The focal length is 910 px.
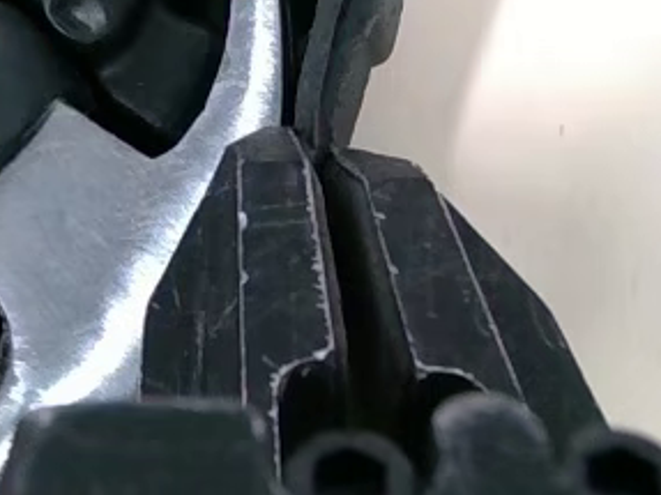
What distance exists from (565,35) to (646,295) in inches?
1.49

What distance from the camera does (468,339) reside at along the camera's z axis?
0.221 feet

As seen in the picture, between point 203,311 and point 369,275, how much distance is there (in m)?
0.014

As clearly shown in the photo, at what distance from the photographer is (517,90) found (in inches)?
5.03

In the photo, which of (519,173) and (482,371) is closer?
(482,371)

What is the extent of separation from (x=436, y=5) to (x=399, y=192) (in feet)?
0.193

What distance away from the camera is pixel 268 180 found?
0.281ft

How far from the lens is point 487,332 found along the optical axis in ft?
0.225

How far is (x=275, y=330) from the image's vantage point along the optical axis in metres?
0.066

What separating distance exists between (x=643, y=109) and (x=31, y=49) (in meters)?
0.081

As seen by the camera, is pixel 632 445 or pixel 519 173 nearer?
pixel 632 445

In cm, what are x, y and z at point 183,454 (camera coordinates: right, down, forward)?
(-0.8, 1.2, 5.2)

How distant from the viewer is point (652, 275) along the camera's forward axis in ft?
0.389

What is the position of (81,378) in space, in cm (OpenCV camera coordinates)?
(-2.7, 1.4, 9.9)

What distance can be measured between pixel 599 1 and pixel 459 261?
0.071 meters

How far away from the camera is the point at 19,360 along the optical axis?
0.328 feet

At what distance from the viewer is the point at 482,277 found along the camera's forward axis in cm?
7.4

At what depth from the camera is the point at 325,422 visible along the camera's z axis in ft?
0.215

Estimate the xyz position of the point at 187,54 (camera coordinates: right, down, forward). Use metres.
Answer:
(-0.019, -0.025, 0.117)

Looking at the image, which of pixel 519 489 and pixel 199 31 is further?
pixel 199 31
